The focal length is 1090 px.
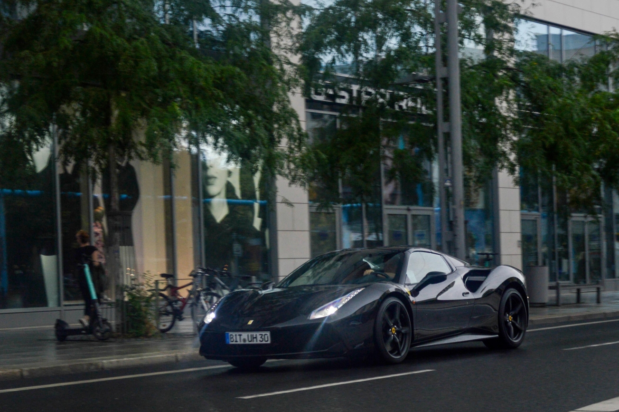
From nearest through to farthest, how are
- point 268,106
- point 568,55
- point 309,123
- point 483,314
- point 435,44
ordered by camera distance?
point 483,314 < point 268,106 < point 435,44 < point 309,123 < point 568,55

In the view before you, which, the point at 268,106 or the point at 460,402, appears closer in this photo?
the point at 460,402

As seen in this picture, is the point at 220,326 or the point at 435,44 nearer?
the point at 220,326

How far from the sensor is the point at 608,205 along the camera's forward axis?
32.7m

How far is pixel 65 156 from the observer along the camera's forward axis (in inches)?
668

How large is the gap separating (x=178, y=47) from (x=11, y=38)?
98.0 inches

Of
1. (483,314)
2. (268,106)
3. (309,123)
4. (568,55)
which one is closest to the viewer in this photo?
(483,314)

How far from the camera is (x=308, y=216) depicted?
27.5 meters

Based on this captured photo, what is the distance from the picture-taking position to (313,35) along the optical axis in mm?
23112

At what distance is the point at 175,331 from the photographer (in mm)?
18745

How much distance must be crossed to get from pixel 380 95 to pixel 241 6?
6.92m

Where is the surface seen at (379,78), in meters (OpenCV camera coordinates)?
(1.50, -2.72, 23.66)

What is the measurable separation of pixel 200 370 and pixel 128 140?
16.0 feet

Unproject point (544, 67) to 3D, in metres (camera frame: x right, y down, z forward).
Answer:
(5.44, -3.20, 25.85)

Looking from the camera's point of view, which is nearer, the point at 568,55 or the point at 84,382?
the point at 84,382

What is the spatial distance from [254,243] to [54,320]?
6.07 meters

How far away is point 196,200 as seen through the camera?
81.8 ft

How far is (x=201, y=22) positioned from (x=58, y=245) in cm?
666

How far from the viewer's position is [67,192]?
22.2 m

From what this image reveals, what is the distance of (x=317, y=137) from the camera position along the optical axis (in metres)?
26.3

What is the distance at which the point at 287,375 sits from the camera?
38.0ft

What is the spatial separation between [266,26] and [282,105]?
1.41 meters

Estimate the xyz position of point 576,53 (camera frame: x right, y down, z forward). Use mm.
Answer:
(9106, -5176, 38081)
